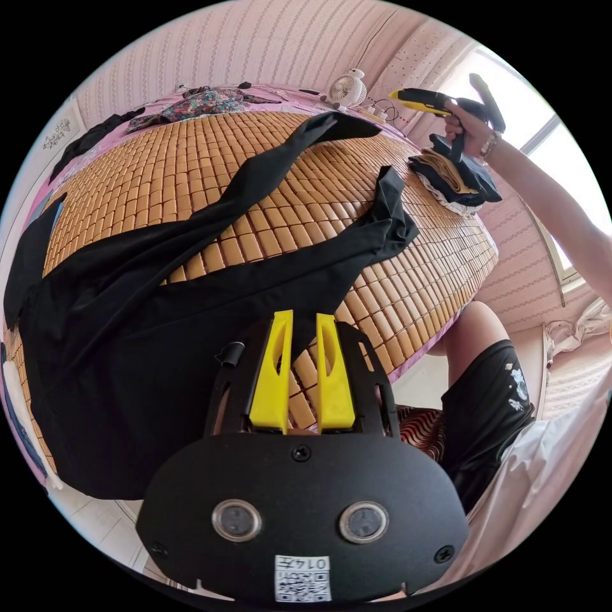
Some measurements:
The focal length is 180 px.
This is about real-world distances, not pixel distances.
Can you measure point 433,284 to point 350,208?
242 millimeters.
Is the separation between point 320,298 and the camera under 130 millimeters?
Nope.
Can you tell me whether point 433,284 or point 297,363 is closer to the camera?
Point 297,363.
